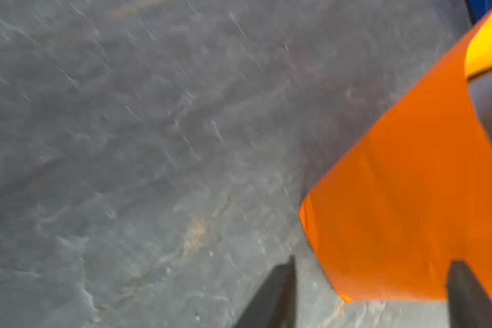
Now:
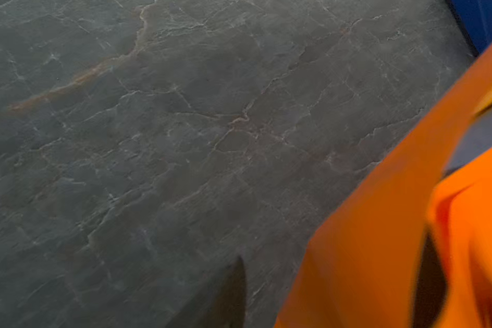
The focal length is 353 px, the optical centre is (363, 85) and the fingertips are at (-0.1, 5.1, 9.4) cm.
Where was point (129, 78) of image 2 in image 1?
[196, 2]
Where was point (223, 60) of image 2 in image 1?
out of view
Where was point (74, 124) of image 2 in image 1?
[158, 34]
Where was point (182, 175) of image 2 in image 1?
[239, 87]
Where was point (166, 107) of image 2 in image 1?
[226, 31]
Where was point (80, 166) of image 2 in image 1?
[164, 68]
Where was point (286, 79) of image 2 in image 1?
[318, 22]
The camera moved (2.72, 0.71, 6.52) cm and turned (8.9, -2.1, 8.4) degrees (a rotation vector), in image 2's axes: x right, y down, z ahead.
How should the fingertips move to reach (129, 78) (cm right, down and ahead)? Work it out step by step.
Match in image 1: (196, 2)
Lens distortion: small
Corrected for the turn = (196, 2) rotated by (-8.9, 2.1, -8.4) degrees = (208, 82)
Disparity in x = 208 − 129 = 79 px
Pixels from centre = 208 − 363 = -155 px
Depth = (focal length × move right − pixels from centre × move ahead) / disparity = (353 × 2.72 − (-155) × 6.52) / 79 = (960.16 − (-1010.6)) / 79 = 1970.76 / 79 = 24.9 cm
Right of the camera = (x − centre x) × depth / focal length = (129 − 363) × 24.9 / 353 = -16.5 cm
Down from the camera = (y − centre y) × depth / focal length = (78 − 85) × 24.9 / 353 = -0.5 cm
From the fingertips = (right, down, depth) − fingertips = (-16.5, -0.5, 24.9) − (-0.1, 5.1, 9.4) = (-16.4, -5.6, 15.5) cm
Between the fingers? no
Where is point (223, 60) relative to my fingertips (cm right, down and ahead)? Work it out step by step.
Match in image 1: out of view, so can't triangulate
Estimated depth ≈ 27.6 cm
Right of the camera ≈ -10.9 cm
Down from the camera ≈ -1.8 cm
From the fingertips = (right, down, depth) − fingertips = (-10.9, -1.8, 27.6) − (-0.1, 5.1, 9.4) = (-10.8, -6.9, 18.2) cm
Between the fingers? no
